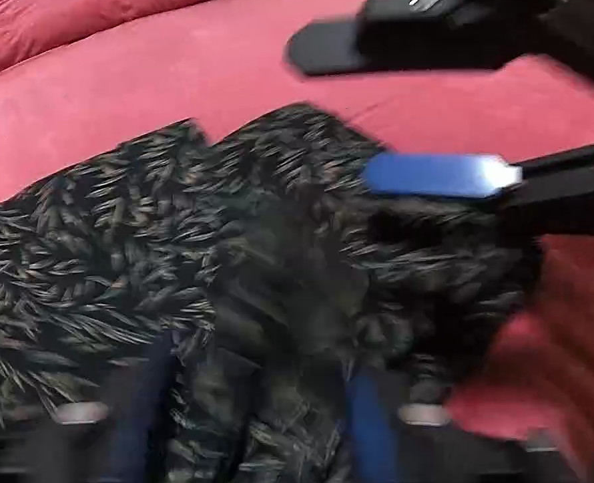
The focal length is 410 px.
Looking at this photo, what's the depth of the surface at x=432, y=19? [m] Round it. It's 0.10 m away.
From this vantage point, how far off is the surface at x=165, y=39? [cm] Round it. Roughly 75 cm.
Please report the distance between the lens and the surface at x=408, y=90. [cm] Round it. Roughly 42 cm.
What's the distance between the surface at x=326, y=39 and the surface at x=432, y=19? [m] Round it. Approximately 0.04 m.
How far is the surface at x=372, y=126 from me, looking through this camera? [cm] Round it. It's about 35 cm away.
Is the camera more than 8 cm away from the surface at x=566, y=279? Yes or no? Yes.
